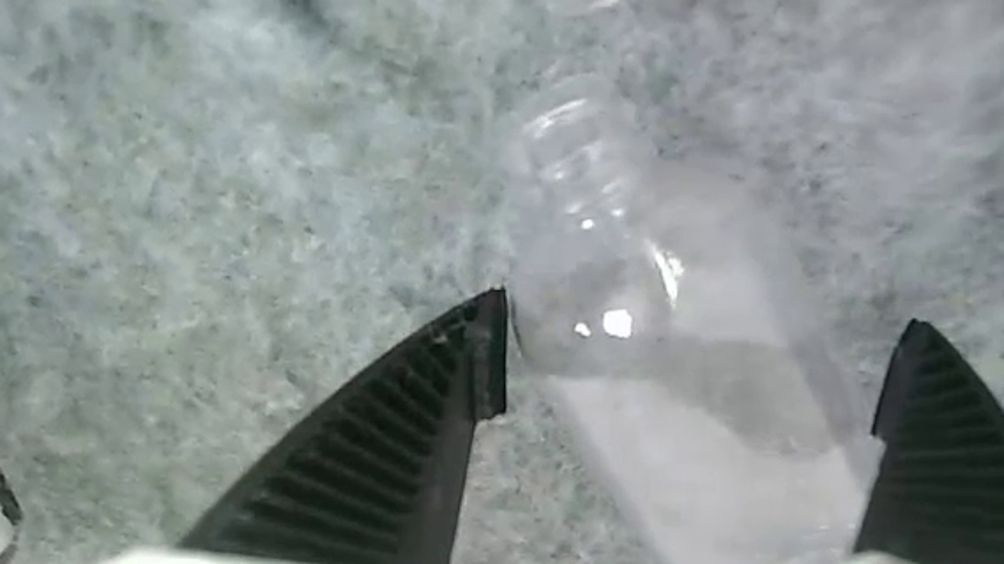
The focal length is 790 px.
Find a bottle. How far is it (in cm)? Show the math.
Position in the image: (669, 331)
Edges: (564, 421), (804, 282)
Size in the image = √((804 - 564)² + (421 - 282)²) = 277 px
Actual size ≈ 5.2 cm
Distance = focal length · actual size / size in the image = 790 · 5.2 / 277 = 14.8 cm
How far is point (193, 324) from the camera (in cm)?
15.8
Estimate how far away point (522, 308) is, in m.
0.137
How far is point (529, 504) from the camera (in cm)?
17.1
